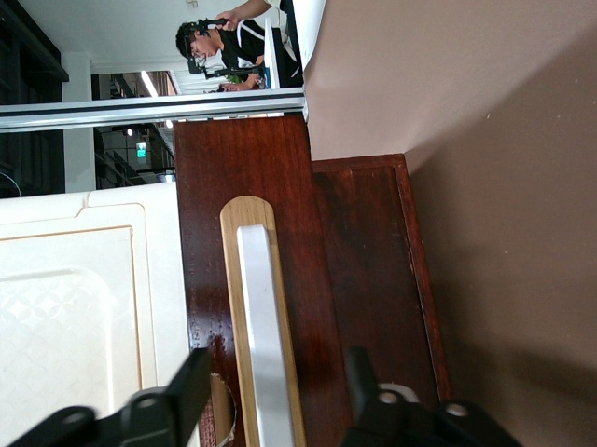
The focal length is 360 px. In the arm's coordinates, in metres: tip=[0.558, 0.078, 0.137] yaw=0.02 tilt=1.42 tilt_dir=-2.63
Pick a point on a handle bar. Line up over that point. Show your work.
Handle bar: pixel (267, 316)
Going straight down, the gripper lands at: (550, 299)
Gap right in the image: about -0.005 m
Gap up in the image: about 0.014 m, ignoring height (the point only appears below the landing spot because of the viewpoint)
Image right, in the arm's axes = (cos(yaw), sin(yaw)) = (cos(0.02), sin(0.02)) = (1.000, 0.020)
Image up, in the arm's axes = (-sin(yaw), cos(yaw)) = (-0.020, 1.000)
Move = gap right * image right + gap up * image up = -0.005 * (1.000, 0.020) + 0.014 * (-0.020, 1.000) = (-0.005, 0.014) m
Goal = tip + move = (0.558, 0.078) + (-0.005, 0.014) = (0.553, 0.092) m
Length of the move = sqrt((-0.005)^2 + 0.014^2) = 0.015 m
Lined up before moving (within 0.02 m)? 0.015 < 0.02, so yes
